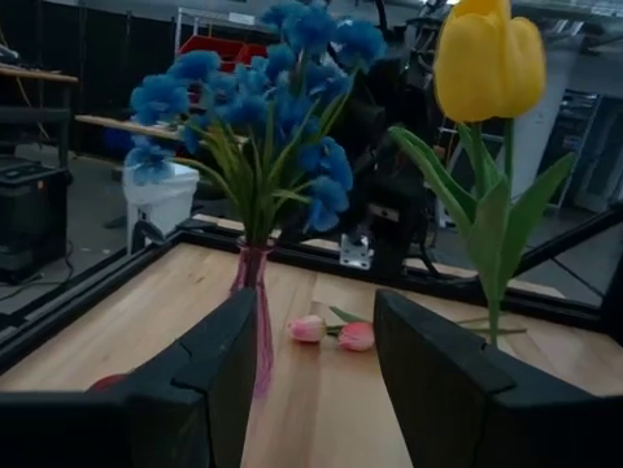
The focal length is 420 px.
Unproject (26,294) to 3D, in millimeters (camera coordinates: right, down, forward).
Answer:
(-1417, 300, 1983)

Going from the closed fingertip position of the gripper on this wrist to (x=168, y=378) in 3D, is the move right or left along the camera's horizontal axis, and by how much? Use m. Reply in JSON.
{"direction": "left", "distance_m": 0.024}

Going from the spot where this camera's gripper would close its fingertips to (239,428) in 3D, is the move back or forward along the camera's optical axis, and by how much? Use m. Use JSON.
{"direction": "back", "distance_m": 0.027}

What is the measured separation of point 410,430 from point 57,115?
4140 millimetres

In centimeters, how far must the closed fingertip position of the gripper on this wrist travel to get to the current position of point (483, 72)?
12.2

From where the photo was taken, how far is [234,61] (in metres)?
3.50

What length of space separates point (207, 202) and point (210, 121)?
343.5 cm

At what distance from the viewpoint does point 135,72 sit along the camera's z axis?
159.17 inches

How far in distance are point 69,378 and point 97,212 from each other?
10.685 ft

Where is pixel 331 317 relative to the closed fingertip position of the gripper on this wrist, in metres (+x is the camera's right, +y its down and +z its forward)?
(0.024, 0.094, 0.465)

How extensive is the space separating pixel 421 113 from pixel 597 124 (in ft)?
18.70

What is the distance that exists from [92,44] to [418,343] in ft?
16.12

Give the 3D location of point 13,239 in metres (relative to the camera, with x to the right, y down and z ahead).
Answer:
(-1.534, 0.030, 2.050)

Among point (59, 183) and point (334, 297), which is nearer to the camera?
point (334, 297)

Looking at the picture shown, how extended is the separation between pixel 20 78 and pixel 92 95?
0.86m

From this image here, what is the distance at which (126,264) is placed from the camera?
577mm

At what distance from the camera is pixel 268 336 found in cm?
40.5

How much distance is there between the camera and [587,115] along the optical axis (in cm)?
505.5

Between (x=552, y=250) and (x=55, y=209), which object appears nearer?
(x=552, y=250)

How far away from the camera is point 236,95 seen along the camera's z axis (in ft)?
0.93

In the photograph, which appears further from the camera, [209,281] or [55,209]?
[55,209]

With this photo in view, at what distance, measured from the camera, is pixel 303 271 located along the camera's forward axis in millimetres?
718

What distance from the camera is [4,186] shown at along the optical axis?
1951 mm

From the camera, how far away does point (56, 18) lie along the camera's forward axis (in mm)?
4050

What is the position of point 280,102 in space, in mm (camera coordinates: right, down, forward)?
(-21, -90, 288)

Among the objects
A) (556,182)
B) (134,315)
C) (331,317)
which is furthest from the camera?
(331,317)

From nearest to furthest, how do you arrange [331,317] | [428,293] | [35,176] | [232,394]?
[232,394]
[331,317]
[428,293]
[35,176]
